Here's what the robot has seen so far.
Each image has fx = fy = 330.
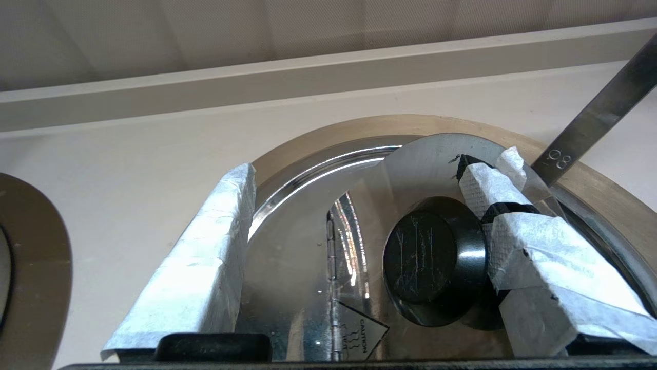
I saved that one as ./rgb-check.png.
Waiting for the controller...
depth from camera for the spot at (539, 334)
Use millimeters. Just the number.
68
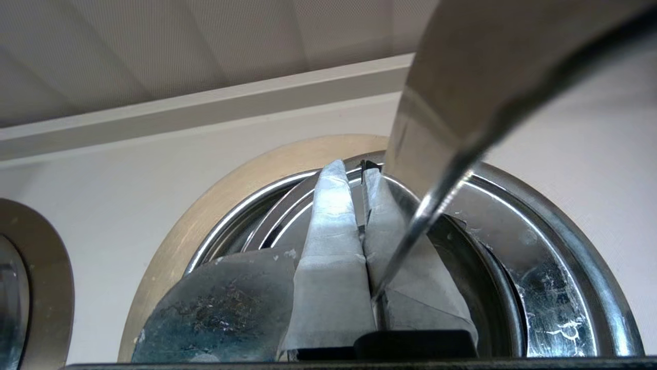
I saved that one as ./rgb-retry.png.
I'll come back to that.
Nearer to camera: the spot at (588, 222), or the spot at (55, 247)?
spot at (588, 222)
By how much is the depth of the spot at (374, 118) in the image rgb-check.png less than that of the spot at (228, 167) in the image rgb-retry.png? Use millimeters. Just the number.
58
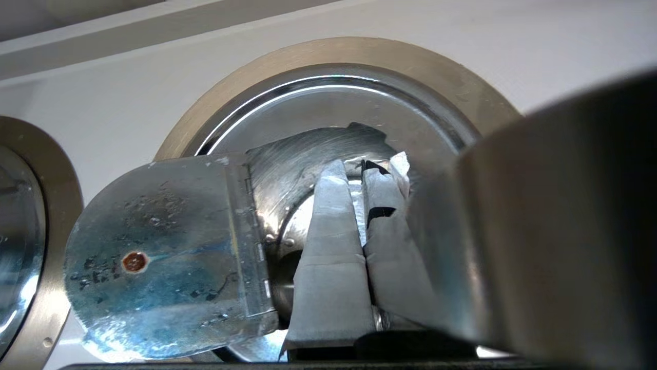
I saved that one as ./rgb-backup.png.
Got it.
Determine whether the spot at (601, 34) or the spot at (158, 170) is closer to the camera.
spot at (158, 170)
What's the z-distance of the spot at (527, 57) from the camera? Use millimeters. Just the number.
233
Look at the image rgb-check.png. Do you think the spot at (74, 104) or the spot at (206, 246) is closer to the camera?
spot at (206, 246)
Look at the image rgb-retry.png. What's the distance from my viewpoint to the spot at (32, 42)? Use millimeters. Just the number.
240
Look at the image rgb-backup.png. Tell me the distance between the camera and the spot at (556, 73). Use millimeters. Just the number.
225
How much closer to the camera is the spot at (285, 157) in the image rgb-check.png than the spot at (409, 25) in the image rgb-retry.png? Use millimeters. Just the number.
44
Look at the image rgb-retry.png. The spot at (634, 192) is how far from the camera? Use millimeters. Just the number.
227
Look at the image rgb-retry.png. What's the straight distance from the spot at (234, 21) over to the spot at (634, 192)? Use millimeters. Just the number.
309
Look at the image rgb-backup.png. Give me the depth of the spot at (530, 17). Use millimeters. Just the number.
242
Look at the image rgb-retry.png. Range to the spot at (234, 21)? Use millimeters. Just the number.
241
